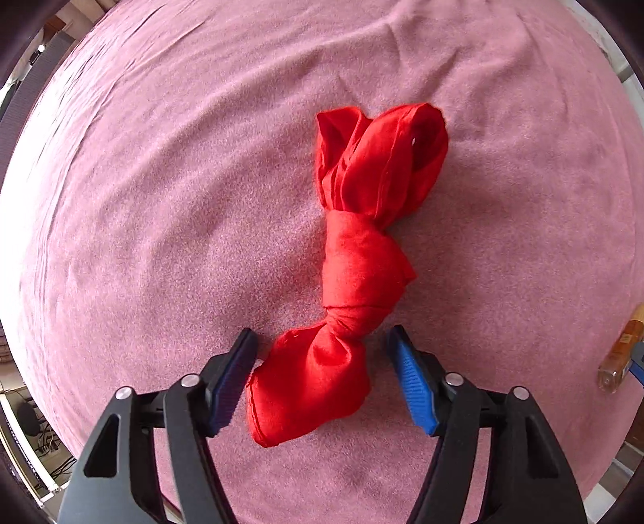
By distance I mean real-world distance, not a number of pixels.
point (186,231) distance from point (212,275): 3.2 centimeters
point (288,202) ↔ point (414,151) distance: 6.6 centimeters
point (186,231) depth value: 12.6 centimeters
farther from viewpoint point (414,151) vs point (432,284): Point (432,284)
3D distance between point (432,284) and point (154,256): 16.1 centimeters
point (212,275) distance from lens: 12.4 centimeters
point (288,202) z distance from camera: 12.2 centimeters
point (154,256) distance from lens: 12.7 centimeters
